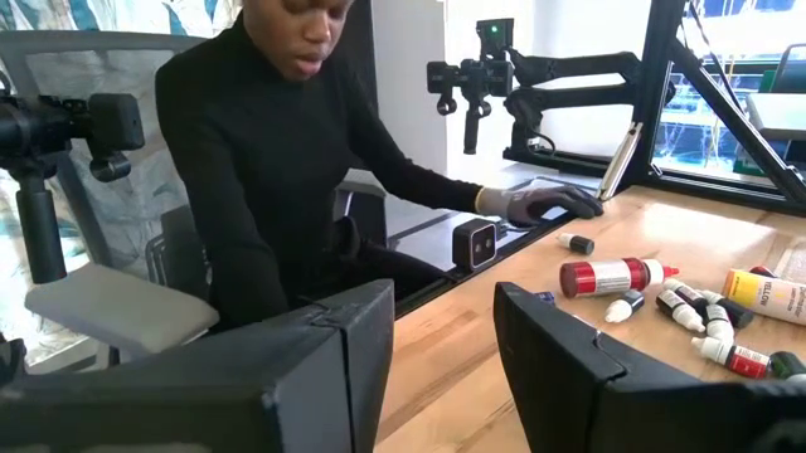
Query: How far must the jaws travel forward to reach the level of the cap at pixel (581, 244)?
Result: 36.2 cm
Query: fingertips to the red bottle at pixel (608, 277) under 60 cm?
Result: yep
Query: Sideways, where's the cap at pixel (581, 244) compared to the fingertips?
Result: 19.5 cm right
